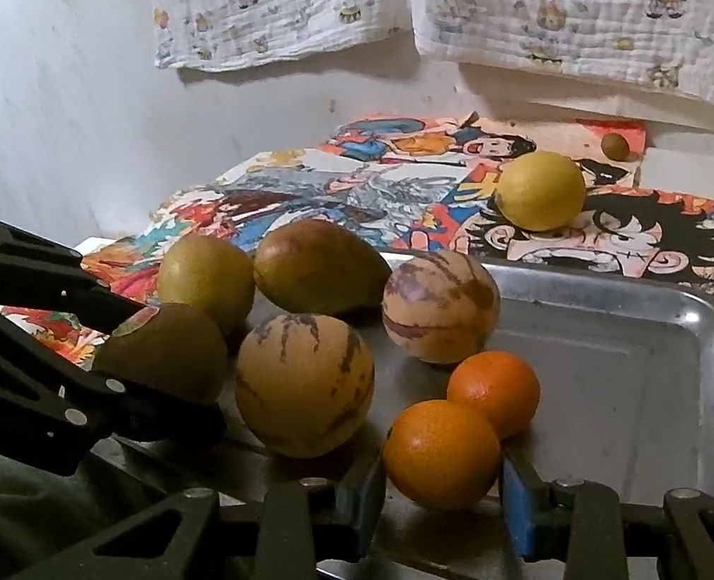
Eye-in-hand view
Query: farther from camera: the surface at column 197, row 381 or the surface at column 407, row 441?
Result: The surface at column 197, row 381
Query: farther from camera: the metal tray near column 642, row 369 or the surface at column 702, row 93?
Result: The surface at column 702, row 93
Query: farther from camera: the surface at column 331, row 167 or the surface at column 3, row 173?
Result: The surface at column 3, row 173
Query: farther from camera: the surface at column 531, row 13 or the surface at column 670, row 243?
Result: The surface at column 531, row 13
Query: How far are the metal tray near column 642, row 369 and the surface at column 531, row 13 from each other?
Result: Roughly 16.6 inches
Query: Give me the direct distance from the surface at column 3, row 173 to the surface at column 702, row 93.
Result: Roughly 79.0 inches
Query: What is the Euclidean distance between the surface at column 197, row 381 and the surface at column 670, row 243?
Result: Roughly 11.7 inches
